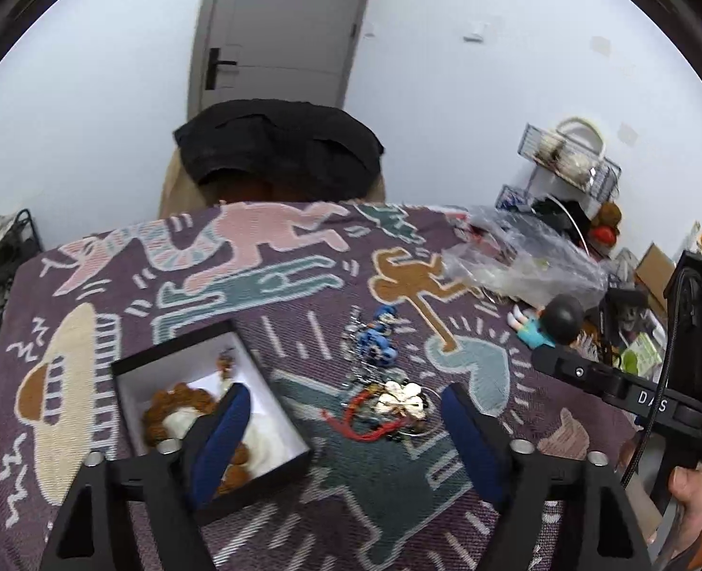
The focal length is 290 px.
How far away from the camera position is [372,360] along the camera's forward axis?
262 mm

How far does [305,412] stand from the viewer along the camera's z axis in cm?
22.1

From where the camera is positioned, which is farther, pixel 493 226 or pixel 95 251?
pixel 493 226

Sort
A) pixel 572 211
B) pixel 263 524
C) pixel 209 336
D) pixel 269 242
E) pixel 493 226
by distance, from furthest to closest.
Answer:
pixel 572 211, pixel 493 226, pixel 269 242, pixel 209 336, pixel 263 524

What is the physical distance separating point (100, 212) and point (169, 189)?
122.5 centimetres

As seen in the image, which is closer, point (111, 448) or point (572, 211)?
point (111, 448)

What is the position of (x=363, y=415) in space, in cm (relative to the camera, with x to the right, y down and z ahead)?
(1.0, 10.2, 21.6)

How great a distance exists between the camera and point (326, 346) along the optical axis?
280 mm

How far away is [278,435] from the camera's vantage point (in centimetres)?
19.5

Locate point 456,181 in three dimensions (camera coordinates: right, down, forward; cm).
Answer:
(40.1, -40.0, 102.5)

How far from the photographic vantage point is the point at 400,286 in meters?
0.38

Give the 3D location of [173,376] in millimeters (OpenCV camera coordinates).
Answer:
(-143, 71, 196)

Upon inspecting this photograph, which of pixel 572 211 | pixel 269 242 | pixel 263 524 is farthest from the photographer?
pixel 572 211

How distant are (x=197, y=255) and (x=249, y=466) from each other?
27.5cm

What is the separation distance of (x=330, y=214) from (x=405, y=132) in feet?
3.17

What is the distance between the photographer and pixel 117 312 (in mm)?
246

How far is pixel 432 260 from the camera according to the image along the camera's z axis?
44.5cm

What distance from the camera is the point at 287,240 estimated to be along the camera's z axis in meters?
0.41

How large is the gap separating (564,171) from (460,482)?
747 millimetres

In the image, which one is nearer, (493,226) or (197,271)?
(197,271)

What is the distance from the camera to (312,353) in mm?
270

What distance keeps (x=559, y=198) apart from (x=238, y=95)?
150.7cm

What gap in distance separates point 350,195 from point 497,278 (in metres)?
0.39
